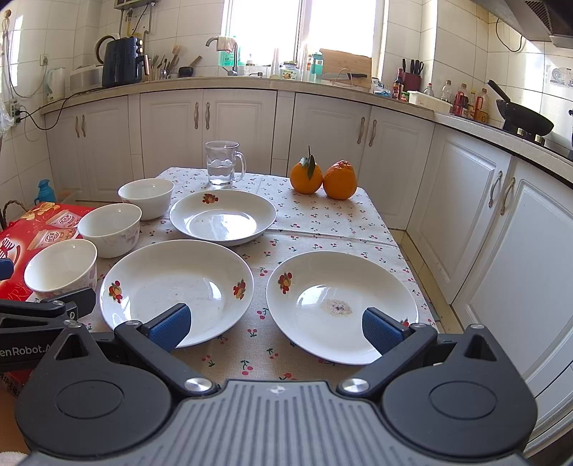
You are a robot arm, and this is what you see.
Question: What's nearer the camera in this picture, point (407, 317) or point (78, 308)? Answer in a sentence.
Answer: Of point (407, 317) and point (78, 308), nearest the camera position is point (78, 308).

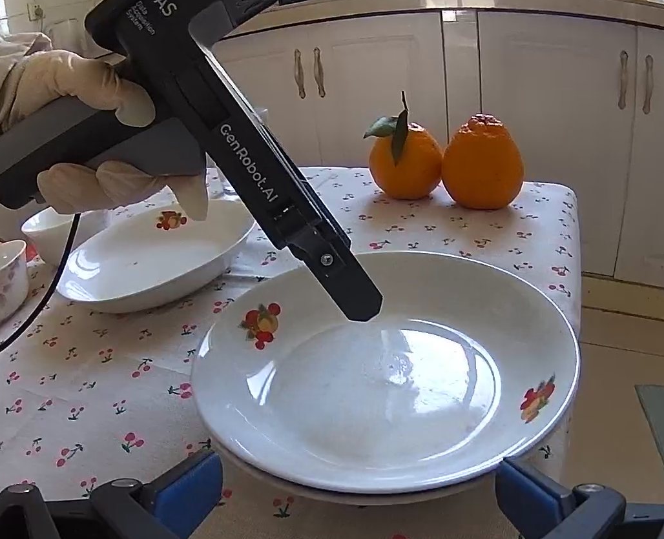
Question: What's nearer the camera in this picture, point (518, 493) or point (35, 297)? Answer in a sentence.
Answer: Of point (518, 493) and point (35, 297), nearest the camera position is point (518, 493).

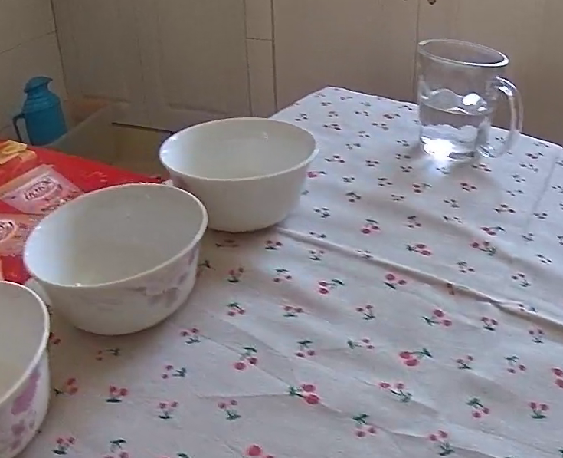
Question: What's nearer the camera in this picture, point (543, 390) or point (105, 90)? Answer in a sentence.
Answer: Of point (543, 390) and point (105, 90), nearest the camera position is point (543, 390).

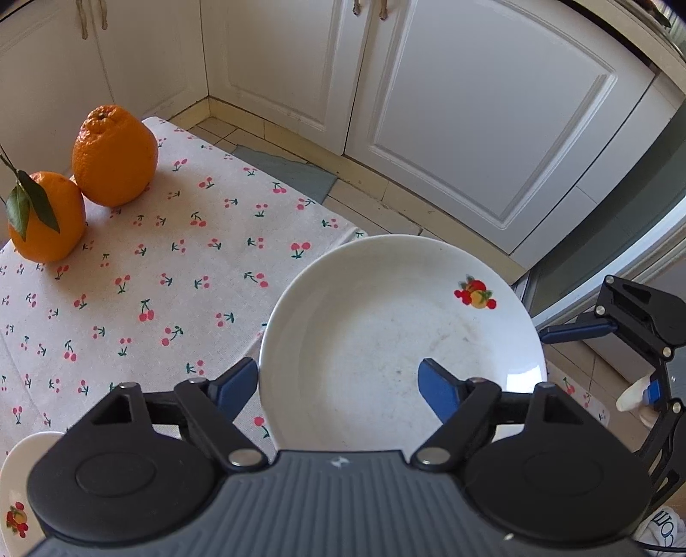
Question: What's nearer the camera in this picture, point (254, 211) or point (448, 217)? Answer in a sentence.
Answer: Of point (254, 211) and point (448, 217), nearest the camera position is point (254, 211).

